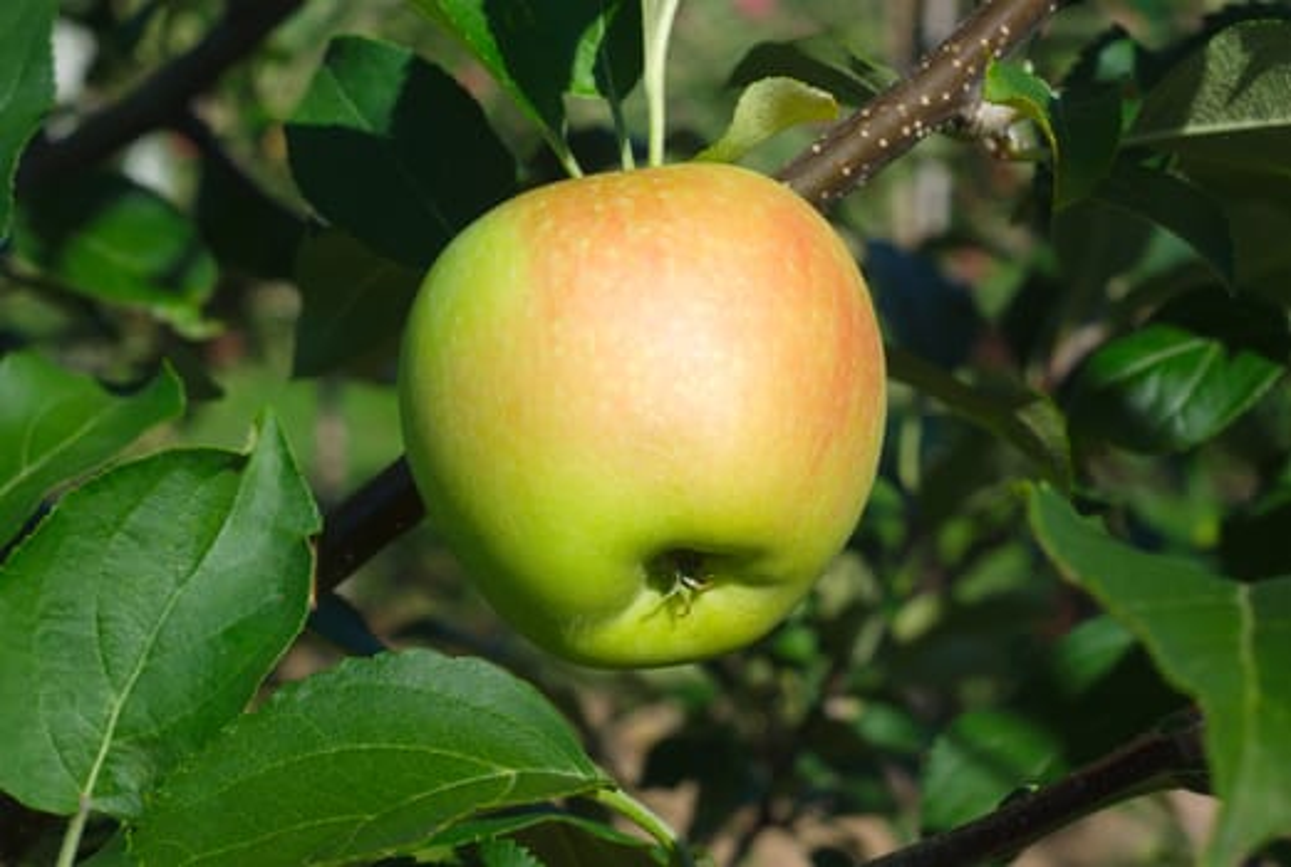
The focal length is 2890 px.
estimated width of the apple at x=643, y=407	7 cm
the green leaf at x=395, y=149 width (real)	4 cm
more distant: the apple at x=643, y=407 or the green leaf at x=395, y=149	the green leaf
